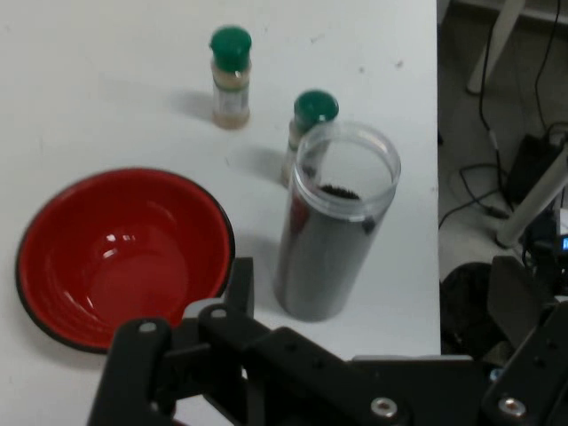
**Question:** Checking: how far is the jar located at x=335, y=232 from my camera right now?
**Answer:** around 320 mm

**Question:** Order the bowl located at x=116, y=252 and pixel x=3, y=81 by distance to the camera: which is closest?
**Answer:** the bowl located at x=116, y=252

**Question:** Is pixel x=209, y=142 or pixel x=527, y=249 the nearer one?
**Answer:** pixel x=209, y=142

**Question:** Which one is closer to the lens, pixel x=480, y=114 or pixel x=90, y=184, in this image?
**Answer:** pixel x=90, y=184

